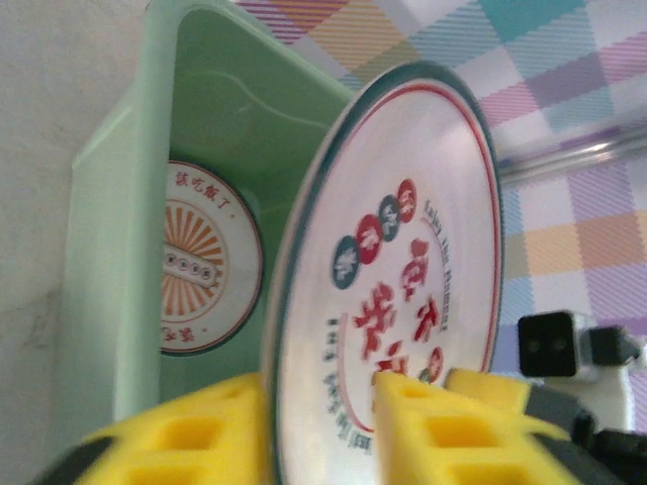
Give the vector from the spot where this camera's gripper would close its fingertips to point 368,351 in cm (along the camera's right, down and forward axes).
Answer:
(1.6, 0.1, 4.1)

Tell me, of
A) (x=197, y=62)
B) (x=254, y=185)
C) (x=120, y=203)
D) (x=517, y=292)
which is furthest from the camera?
(x=517, y=292)

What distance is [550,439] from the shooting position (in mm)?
61

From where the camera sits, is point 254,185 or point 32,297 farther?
point 254,185

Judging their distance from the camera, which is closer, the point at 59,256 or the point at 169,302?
the point at 59,256

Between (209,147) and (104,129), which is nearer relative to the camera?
(104,129)

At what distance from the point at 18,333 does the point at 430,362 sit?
0.925 feet

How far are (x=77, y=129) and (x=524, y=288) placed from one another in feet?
2.47

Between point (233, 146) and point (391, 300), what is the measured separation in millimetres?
268

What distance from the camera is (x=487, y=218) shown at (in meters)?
0.20

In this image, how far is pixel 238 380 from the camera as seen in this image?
0.08 m

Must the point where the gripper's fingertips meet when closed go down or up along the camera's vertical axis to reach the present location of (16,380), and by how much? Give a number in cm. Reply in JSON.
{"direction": "down", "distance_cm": 6.0}

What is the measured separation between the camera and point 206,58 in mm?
252

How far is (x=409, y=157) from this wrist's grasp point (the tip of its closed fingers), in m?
0.09

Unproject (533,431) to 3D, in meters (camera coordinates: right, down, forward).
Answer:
(0.035, 0.030, 0.063)

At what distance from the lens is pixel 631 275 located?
25.59 inches

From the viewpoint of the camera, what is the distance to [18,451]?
0.878 feet

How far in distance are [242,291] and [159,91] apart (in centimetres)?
24.3

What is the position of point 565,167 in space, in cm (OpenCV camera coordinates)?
(46.5, -14.4, 73.7)

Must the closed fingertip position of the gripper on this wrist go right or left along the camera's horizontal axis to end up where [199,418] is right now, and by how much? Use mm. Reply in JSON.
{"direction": "left", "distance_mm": 22}

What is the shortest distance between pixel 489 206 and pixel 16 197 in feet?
1.07

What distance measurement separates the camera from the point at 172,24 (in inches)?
7.64

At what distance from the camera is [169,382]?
35.2 centimetres

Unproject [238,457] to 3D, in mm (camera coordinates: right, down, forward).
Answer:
(-12, 33, 60)

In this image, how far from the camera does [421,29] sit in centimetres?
47.4

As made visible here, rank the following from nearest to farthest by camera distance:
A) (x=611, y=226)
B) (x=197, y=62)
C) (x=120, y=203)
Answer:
(x=120, y=203) < (x=197, y=62) < (x=611, y=226)

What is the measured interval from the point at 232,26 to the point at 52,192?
0.652 ft
